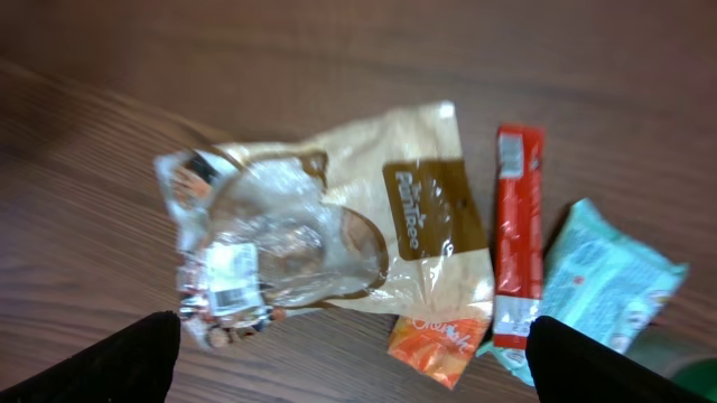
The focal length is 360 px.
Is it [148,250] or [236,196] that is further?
[148,250]

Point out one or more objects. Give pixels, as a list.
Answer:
- crinkly tan-and-clear plastic snack bag (336, 241)

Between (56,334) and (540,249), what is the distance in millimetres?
398

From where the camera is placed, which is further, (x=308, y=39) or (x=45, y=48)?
(x=45, y=48)

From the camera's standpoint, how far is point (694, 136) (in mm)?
253

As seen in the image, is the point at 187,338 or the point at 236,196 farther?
the point at 187,338

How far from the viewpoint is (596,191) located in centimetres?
26.0

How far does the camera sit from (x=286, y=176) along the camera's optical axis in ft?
0.903

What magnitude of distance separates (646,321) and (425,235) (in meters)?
0.150

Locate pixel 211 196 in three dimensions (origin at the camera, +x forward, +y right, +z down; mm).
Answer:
(274, -109, -3)

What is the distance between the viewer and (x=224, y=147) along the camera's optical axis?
0.281 metres

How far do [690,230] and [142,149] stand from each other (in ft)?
1.386

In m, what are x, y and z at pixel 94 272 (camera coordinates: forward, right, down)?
(0.309, -0.224, 0.062)

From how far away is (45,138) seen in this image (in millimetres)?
318

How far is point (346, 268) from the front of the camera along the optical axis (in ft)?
0.853

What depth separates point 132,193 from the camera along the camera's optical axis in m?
0.306

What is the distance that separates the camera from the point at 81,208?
0.312 meters

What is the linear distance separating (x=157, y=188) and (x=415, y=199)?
0.214 metres
